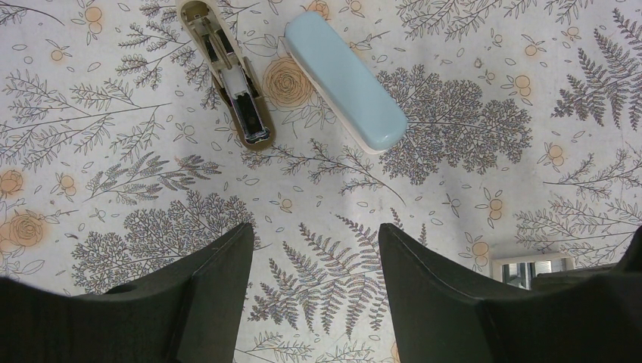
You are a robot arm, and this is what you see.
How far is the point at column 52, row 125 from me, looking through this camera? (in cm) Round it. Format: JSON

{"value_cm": 25}

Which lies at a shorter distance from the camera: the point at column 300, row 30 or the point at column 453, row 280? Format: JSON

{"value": "point at column 453, row 280"}

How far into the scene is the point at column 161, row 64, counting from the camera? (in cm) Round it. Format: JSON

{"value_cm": 25}

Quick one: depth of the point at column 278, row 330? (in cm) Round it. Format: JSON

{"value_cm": 26}

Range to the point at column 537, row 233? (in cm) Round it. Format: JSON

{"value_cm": 25}

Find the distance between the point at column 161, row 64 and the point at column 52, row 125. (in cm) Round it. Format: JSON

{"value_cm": 10}

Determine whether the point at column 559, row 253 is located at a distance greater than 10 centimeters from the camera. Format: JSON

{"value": true}

